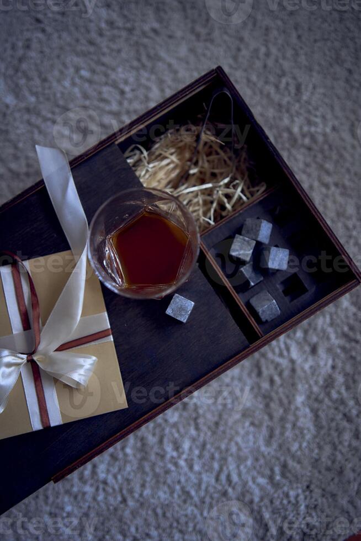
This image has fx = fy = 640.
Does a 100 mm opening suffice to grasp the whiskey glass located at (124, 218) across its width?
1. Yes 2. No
1
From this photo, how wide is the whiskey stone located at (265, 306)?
17 mm.
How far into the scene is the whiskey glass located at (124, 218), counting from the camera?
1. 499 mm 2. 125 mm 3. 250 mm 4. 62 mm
1
